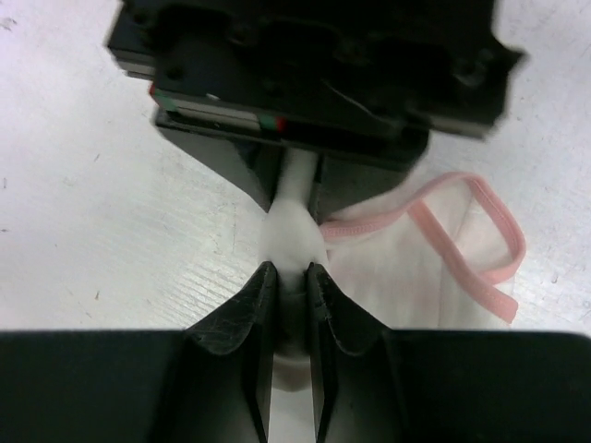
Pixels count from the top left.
What's the depth to the spot at pixel 397,22? Answer in centimetres. Number only. 6.5
What's the depth to the spot at pixel 509,40? Answer in centimetres. Number only. 16.8
What's the depth to the spot at pixel 26,206? Answer in centimetres. Number only. 17.6
What's the depth to the spot at pixel 418,29? Answer in centimetres. Number only. 6.5
What's the depth to the spot at pixel 123,204? Answer in centimetres. Number only. 17.3
What's the depth to the spot at pixel 29,60? Answer in centimetres. Number only. 17.9
The spot at pixel 133,305 is less than 10 cm from camera, true? no
Let me check the distance from the spot at pixel 123,204 to the spot at pixel 133,305. Answer in centimetres. Number only. 4.8
